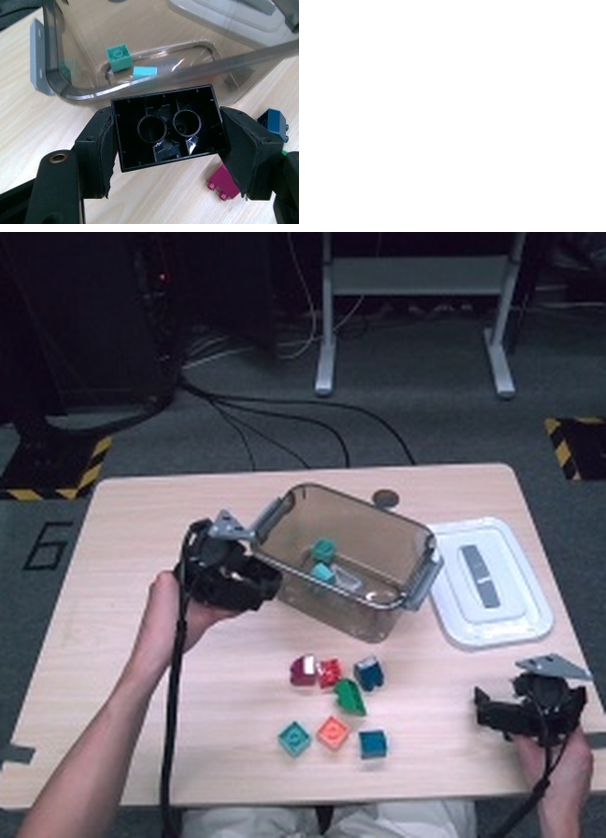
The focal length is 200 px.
the surface at column 264, row 211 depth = 8.8 inches.
3D distance between the black brick @ column 166, row 127 and the surface at column 257, row 143 = 1.4 inches.
measured distance the surface at column 267, row 97 to the surface at column 264, row 211 = 6.0 inches.
